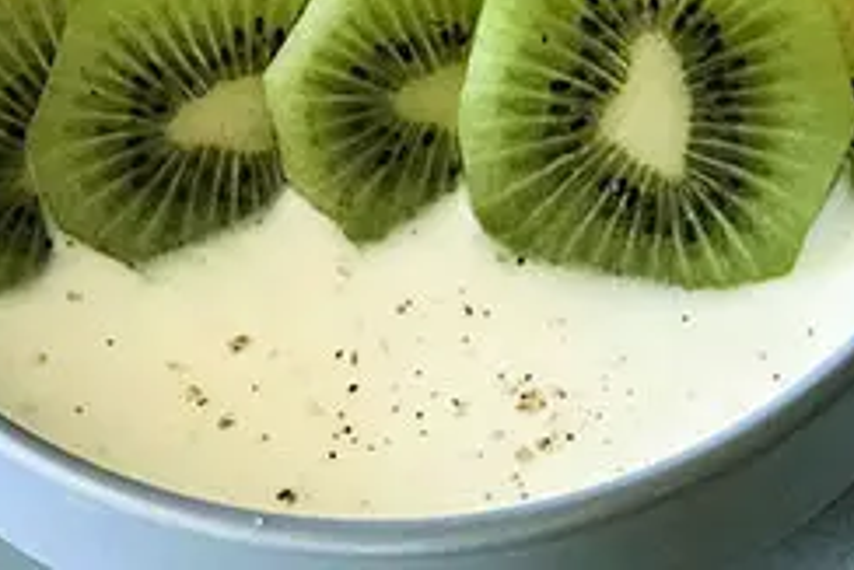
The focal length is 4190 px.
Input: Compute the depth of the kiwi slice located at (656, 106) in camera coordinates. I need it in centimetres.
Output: 48.5 centimetres.
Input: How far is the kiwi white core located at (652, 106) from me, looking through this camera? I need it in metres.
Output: 0.485 metres.
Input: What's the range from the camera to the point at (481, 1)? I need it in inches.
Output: 19.1 inches.
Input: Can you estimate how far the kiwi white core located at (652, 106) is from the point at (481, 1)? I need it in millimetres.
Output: 23 millimetres.
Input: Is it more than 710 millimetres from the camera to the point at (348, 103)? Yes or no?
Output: No.
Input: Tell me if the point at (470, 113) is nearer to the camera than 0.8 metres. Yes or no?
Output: Yes.
